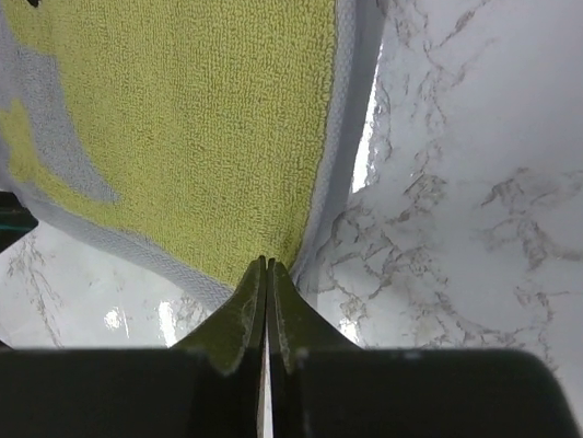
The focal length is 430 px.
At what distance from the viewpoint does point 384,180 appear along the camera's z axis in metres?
0.13

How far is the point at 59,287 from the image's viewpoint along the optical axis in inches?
11.03

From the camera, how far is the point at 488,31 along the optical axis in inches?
4.16

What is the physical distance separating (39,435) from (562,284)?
12.7 centimetres

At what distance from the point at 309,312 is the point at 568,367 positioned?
0.08m

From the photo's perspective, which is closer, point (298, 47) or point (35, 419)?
point (35, 419)

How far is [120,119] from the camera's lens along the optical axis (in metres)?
0.18

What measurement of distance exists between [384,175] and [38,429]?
117 mm

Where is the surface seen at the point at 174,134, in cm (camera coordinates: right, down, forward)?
(-4.5, -3.3, 16.4)

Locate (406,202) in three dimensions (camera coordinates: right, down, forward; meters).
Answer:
(0.035, -0.005, 0.133)

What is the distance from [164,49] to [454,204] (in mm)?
112

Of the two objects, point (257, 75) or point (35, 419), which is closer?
point (35, 419)

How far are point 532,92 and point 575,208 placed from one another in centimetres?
3.1

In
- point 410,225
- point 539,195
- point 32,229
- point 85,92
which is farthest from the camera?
point 32,229

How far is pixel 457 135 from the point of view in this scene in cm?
11.8

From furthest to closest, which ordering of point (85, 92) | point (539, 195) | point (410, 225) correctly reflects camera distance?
point (85, 92), point (410, 225), point (539, 195)

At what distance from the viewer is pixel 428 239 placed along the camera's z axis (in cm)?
13.4

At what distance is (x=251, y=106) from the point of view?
0.14 metres

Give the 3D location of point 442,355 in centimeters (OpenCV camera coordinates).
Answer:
(1.2, 1.1, 3.5)

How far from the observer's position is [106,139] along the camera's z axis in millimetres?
186

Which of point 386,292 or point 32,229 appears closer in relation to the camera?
point 386,292

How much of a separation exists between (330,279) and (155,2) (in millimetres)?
117

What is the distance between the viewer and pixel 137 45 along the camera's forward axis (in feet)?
0.52
